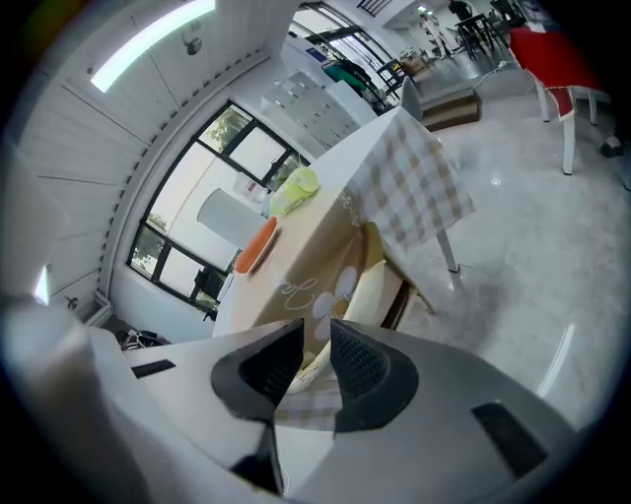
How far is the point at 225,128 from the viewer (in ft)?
6.283

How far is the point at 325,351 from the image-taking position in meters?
0.201

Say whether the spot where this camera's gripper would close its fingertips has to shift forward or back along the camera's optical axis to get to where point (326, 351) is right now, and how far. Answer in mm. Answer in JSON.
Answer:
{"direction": "forward", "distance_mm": 95}

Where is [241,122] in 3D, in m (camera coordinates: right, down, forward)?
(-1.326, -2.263, 1.981)

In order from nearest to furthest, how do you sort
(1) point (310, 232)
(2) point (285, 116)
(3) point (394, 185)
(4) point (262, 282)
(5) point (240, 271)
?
1. (1) point (310, 232)
2. (4) point (262, 282)
3. (3) point (394, 185)
4. (5) point (240, 271)
5. (2) point (285, 116)

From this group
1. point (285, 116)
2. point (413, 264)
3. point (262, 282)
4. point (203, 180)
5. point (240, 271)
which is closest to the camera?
point (262, 282)

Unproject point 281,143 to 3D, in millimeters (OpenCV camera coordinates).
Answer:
(-626, -1941, 2318)

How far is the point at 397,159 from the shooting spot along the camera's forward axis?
0.272 metres

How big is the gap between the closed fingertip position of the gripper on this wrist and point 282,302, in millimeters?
113

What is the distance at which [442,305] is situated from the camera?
1.887ft

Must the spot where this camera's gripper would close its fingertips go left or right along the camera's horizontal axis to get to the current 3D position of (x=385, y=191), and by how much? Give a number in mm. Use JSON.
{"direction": "right", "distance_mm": 158}

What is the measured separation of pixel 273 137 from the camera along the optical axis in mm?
2248

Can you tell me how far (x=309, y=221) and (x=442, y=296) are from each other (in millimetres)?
785

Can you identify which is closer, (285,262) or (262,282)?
(285,262)

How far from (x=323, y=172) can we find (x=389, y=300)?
393mm

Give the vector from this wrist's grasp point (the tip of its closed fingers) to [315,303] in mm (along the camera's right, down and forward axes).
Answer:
(5, 31, 120)

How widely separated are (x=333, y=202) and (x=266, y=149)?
2.865 m

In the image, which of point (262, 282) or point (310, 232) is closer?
point (310, 232)

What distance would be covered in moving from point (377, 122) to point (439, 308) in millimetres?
807

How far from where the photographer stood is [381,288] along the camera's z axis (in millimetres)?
226

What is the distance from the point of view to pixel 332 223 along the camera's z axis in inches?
8.50

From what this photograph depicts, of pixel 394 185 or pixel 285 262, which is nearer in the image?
pixel 285 262

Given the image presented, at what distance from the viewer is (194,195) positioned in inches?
79.55

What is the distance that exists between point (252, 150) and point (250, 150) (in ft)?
0.114

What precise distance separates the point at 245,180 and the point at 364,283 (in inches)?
85.88

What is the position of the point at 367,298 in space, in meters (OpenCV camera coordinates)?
(0.077, 0.074, 0.214)

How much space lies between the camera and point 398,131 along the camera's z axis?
23.8cm
